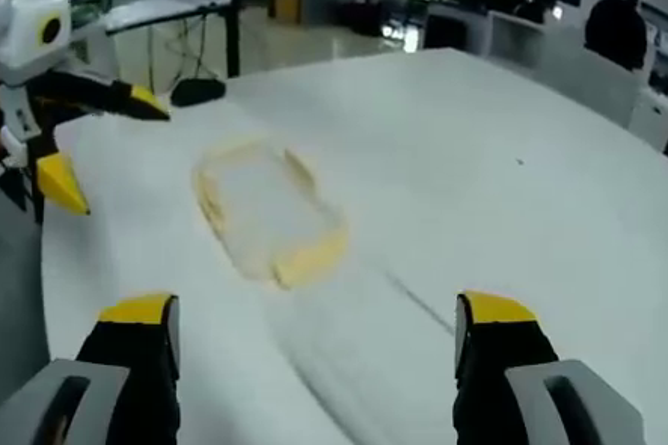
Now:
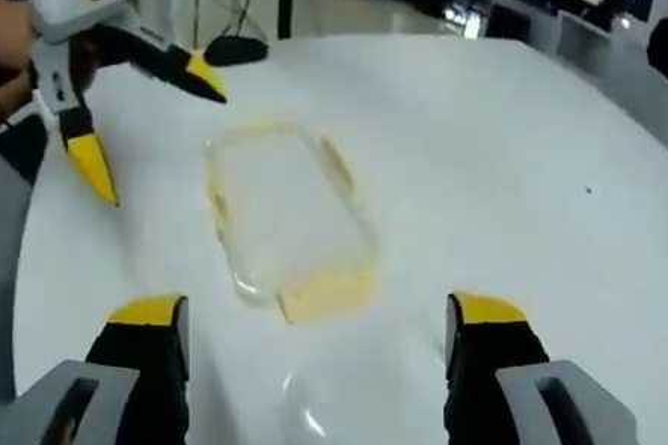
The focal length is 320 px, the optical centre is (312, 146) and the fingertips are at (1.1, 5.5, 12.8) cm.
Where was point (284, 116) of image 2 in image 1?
[249, 139]
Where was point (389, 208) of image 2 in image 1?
[349, 198]
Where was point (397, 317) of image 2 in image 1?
[371, 275]
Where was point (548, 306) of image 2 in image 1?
[511, 267]
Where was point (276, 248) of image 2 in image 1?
[263, 237]
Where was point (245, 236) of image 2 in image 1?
[234, 231]
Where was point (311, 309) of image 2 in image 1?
[301, 277]
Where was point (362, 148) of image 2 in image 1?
[322, 157]
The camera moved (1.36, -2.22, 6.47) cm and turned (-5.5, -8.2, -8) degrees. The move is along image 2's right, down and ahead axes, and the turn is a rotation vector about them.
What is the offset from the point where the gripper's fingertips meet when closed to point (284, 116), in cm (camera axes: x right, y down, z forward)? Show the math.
Match in image 1: (249, 139)
Lens distortion: too large to triangulate
Depth by eye ~ 35.3 cm
Right of the camera = (x - centre x) * depth / focal length = (284 - 312) * 35.3 / 320 = -3.1 cm
Down from the camera = (y - centre y) * depth / focal length = (116 - 146) * 35.3 / 320 = -3.3 cm
From the fingertips = (right, down, depth) - fingertips = (-3.1, -3.3, 35.3) - (1.1, 5.5, 12.8) = (-4.2, -8.8, 22.5) cm
Between the fingers? no
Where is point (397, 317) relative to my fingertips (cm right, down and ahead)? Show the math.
Match in image 1: (371, 275)
Lens distortion: too large to triangulate
Depth by eye ~ 18.1 cm
Right of the camera ~ 5.5 cm
Down from the camera ~ 11.1 cm
From the fingertips = (right, down, depth) - fingertips = (5.5, 11.1, 18.1) - (1.1, 5.5, 12.8) = (4.4, 5.6, 5.3) cm
Between the fingers? no
